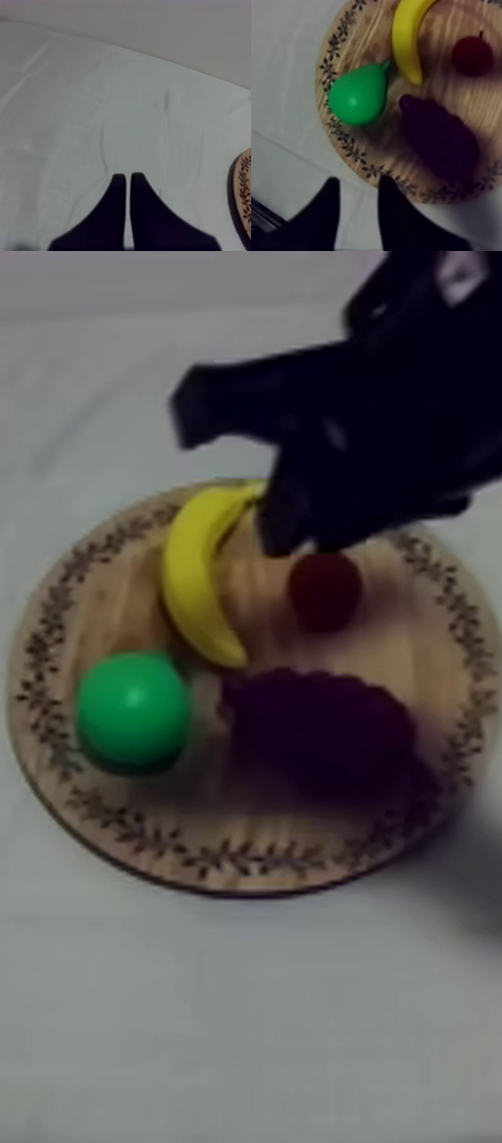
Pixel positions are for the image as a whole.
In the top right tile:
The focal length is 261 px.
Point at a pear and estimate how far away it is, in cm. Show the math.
Position in the image: (359, 93)
Edges: (354, 126), (360, 67)
Size in the image = √((360 − 354)² + (126 − 67)²) = 59 px
Actual size ≈ 7.2 cm
Depth = focal length × actual size ÷ size in the image = 261 × 7.2 ÷ 59 = 31.9 cm
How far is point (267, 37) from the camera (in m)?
0.408
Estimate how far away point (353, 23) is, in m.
0.341
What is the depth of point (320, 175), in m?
0.382
